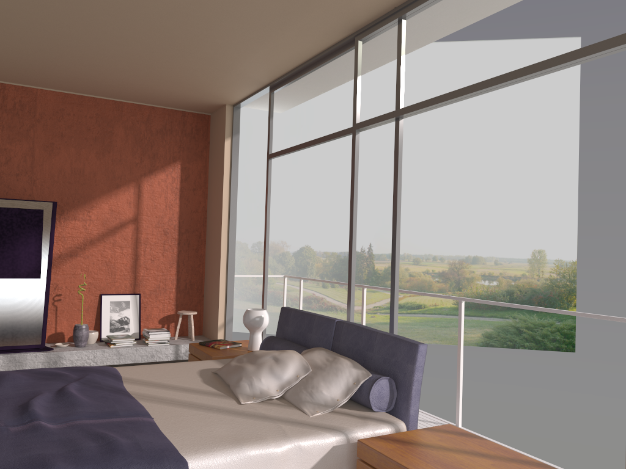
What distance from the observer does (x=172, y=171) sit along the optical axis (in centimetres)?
684

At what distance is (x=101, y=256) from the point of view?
6418 millimetres

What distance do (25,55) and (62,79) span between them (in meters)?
0.71

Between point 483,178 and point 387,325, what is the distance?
24.0 feet

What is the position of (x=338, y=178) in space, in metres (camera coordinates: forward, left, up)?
(23.44, -1.10, 2.42)

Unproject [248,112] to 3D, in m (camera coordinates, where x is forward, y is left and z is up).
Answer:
(24.27, 2.89, 5.49)

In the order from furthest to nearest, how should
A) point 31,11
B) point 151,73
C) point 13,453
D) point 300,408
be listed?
1. point 151,73
2. point 31,11
3. point 300,408
4. point 13,453

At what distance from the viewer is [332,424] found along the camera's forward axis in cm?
265

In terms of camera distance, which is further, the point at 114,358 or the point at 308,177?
the point at 308,177

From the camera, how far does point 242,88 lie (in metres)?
5.93

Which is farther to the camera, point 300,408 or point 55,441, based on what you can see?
point 300,408

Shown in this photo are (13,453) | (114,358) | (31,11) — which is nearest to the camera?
(13,453)

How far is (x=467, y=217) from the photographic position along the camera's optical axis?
22.4m

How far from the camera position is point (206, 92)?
20.1 feet

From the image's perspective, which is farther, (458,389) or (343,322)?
(458,389)

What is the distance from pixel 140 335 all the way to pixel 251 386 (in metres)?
3.96

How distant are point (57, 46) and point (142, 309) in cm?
317

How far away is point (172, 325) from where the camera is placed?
22.4ft

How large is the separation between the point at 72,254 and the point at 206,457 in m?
4.71

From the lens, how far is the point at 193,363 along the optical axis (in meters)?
3.95

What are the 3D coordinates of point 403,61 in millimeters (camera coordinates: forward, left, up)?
(3859, -642, 1234)

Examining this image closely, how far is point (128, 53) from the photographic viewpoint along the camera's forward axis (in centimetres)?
494

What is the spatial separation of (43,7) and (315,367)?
330 centimetres
